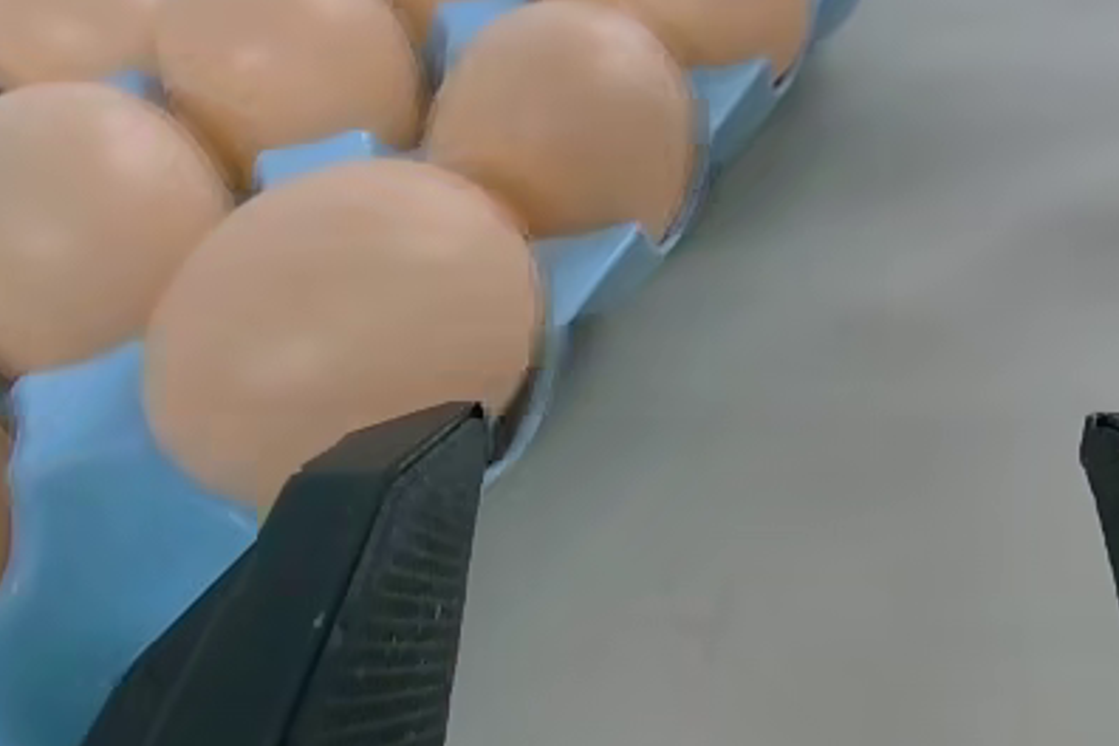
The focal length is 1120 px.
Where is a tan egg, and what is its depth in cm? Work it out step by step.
Pixel: (360, 298)
Edge pixels: (147, 397), (523, 243)
Span in the image = √((523 - 147)² + (397 - 243)²) = 406 px
True span ≈ 4.9 cm
Distance = focal length · true span / span in the image = 1120 · 4.9 / 406 = 13.5 cm
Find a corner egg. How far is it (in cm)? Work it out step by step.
Pixel: (286, 46)
Edge pixels: (163, 74), (397, 21)
Span in the image = √((397 - 163)² + (74 - 21)²) = 240 px
True span ≈ 3.8 cm
Distance = focal length · true span / span in the image = 1120 · 3.8 / 240 = 17.7 cm
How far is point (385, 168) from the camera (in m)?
0.143
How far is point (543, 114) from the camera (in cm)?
16.3
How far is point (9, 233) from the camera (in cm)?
15.3
